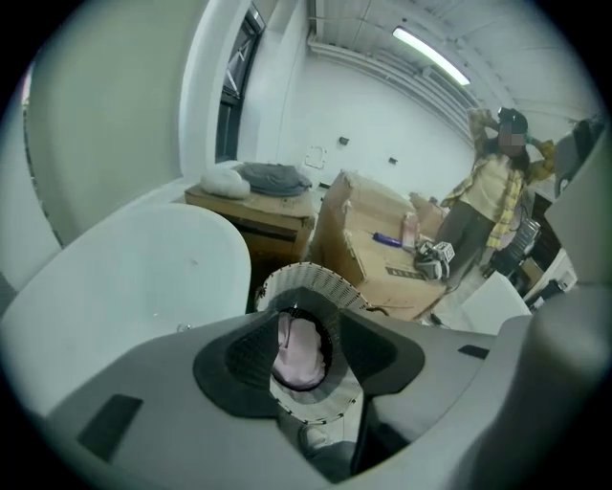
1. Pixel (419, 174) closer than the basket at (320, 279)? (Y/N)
N
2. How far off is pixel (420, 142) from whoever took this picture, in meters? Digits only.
2.121
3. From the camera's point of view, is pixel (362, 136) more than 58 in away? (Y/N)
Y
